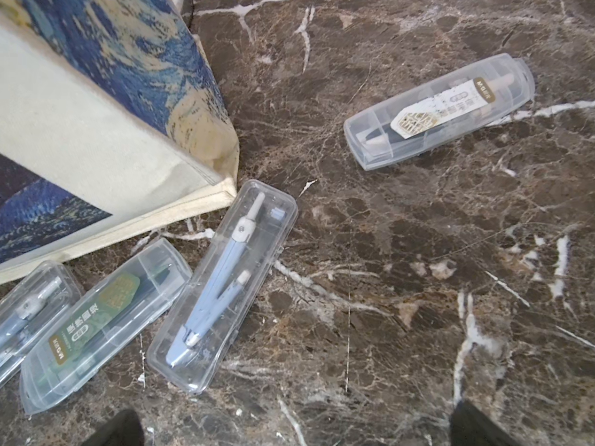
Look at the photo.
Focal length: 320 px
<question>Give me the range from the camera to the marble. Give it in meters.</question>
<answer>0.201</answer>
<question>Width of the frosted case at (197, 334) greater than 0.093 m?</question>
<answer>Nope.</answer>
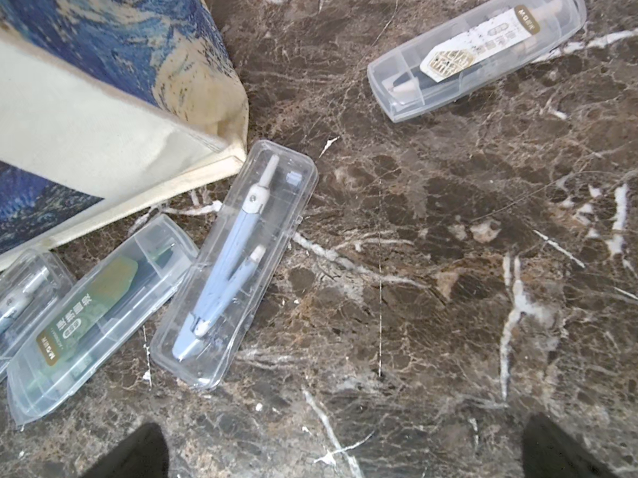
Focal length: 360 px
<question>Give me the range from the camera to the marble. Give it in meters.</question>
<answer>0.199</answer>
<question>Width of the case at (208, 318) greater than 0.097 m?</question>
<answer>Nope.</answer>
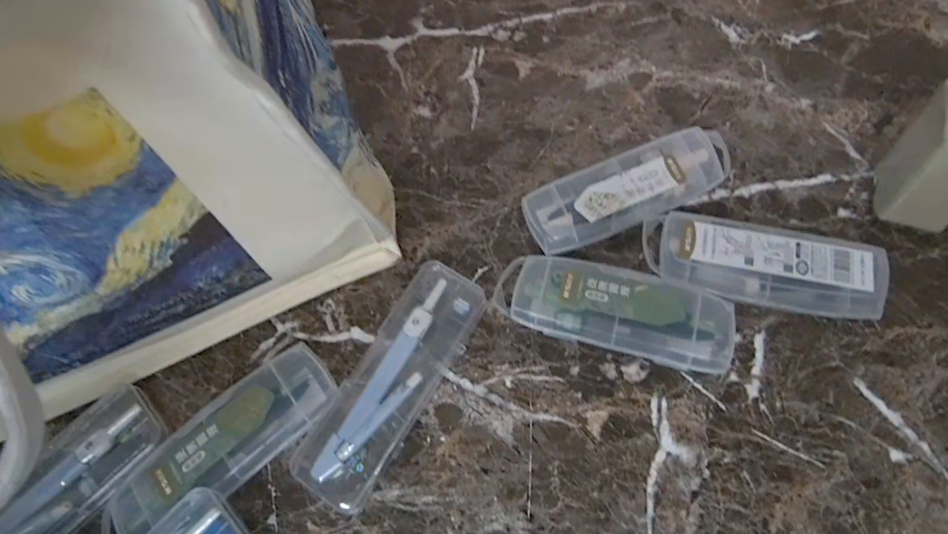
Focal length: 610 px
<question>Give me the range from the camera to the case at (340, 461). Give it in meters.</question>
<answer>0.333</answer>
